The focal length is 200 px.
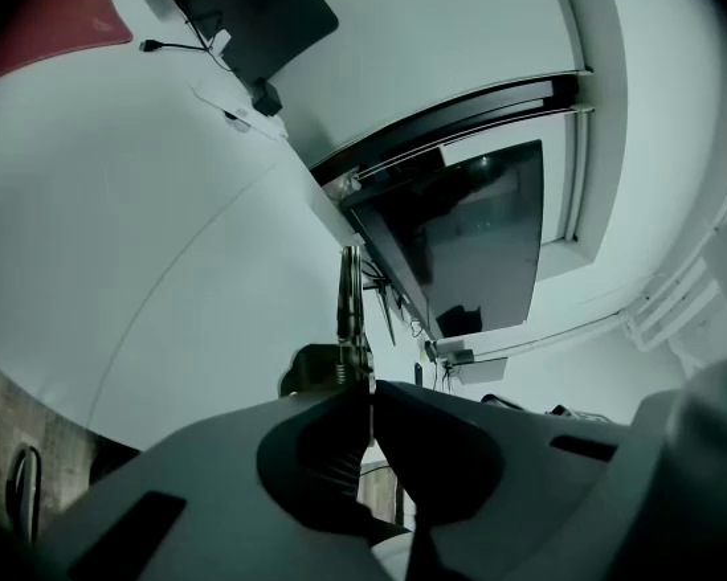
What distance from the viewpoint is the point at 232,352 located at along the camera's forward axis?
21.4 centimetres

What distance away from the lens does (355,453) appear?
86 mm

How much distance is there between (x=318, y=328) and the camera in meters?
0.366

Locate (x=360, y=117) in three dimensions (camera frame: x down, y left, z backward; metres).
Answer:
(-0.526, 0.012, -0.492)

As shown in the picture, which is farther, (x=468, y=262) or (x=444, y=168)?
(x=468, y=262)

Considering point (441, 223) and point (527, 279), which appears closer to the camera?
point (441, 223)

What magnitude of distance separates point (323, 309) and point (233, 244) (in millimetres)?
204

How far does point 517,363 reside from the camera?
1616mm

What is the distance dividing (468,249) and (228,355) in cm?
45.6

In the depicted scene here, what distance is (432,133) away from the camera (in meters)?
0.559

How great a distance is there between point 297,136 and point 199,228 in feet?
1.768

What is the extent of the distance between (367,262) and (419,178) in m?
0.344

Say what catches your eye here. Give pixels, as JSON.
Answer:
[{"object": "metal clip", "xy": [346, 303]}]

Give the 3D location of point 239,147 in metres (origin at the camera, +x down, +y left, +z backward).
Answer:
(-0.253, 0.224, -0.279)

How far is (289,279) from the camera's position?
33.3 centimetres

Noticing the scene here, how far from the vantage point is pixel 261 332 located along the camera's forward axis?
260mm

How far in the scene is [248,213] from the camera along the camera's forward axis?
282 mm

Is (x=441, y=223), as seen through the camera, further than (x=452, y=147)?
No
